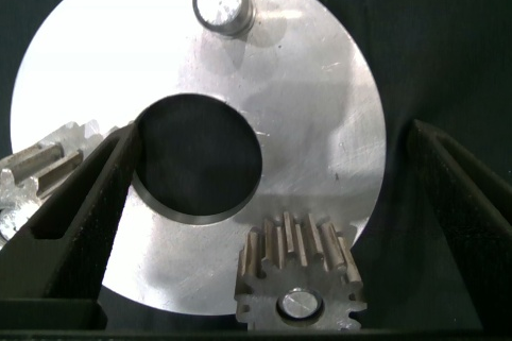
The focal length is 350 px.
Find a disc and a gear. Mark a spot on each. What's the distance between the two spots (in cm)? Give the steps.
Disc: pixel (123, 52), depth ≈ 11.3 cm
Gear: pixel (297, 277), depth ≈ 10.8 cm
Difference in the image plane ≈ 9.2 cm
Depth difference = 11.3 − 10.8 = 0.5 cm
Total distance = √(difference in the image plane² + depth difference²) = √(9.2² + 0.5²) = 9.2 cm
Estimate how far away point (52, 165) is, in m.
0.11
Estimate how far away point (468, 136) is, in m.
0.12
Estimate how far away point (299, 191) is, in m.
0.13
